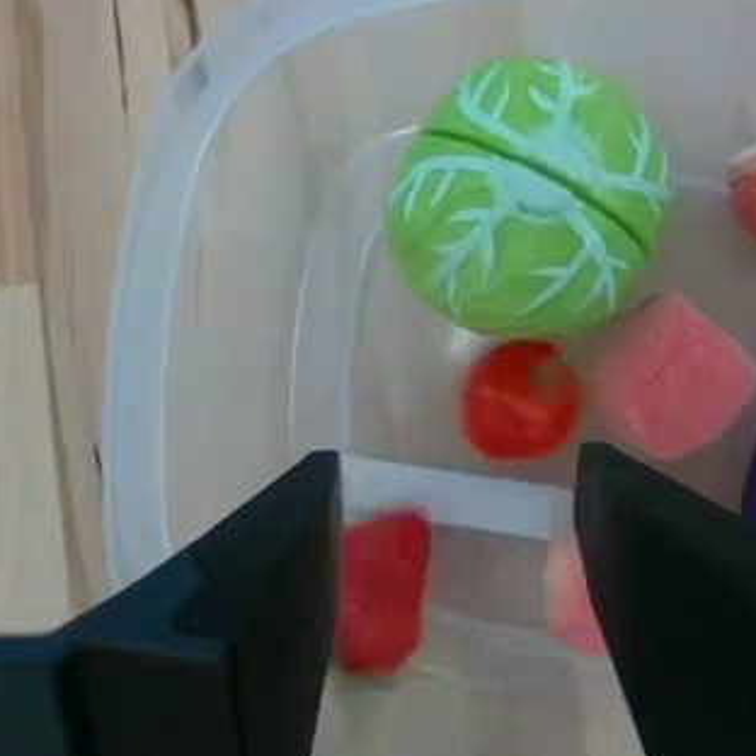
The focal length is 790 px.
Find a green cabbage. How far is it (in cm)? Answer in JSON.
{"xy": [527, 197], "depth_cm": 12.9}
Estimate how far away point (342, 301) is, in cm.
18.4
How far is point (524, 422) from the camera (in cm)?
15.6
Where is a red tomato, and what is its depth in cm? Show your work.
Pixel: (522, 396)
Opposite edges: (461, 399), (580, 399)
Apparent size = 580 - 461 = 119 px
Actual size ≈ 2.4 cm
Depth = focal length × actual size / apparent size = 790 × 2.4 / 119 = 15.9 cm
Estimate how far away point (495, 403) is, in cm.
15.6
